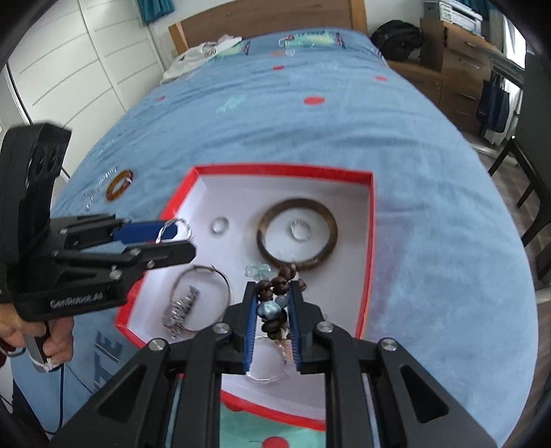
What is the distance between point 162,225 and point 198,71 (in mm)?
1216

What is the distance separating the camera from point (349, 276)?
0.540 ft

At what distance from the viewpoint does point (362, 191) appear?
0.609 feet

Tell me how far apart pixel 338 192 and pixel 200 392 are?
0.647 feet

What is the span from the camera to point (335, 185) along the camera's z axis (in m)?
0.197

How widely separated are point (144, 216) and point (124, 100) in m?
1.622

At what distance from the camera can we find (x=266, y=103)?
0.394 m

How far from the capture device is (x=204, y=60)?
0.961 meters

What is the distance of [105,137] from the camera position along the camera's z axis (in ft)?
2.205

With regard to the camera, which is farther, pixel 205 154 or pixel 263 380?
pixel 205 154

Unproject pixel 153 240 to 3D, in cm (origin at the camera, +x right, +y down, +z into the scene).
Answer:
(-10.6, 0.7, 16.6)

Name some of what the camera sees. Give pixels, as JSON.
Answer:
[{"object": "silver chain", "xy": [96, 186]}]

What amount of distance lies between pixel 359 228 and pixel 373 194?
37mm

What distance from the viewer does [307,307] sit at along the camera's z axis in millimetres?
91

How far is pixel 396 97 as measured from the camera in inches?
13.77

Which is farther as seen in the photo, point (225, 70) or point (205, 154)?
point (225, 70)

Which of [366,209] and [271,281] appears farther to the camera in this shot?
[366,209]

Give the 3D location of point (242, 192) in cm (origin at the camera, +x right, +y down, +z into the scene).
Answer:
(-3.6, -4.7, 24.5)
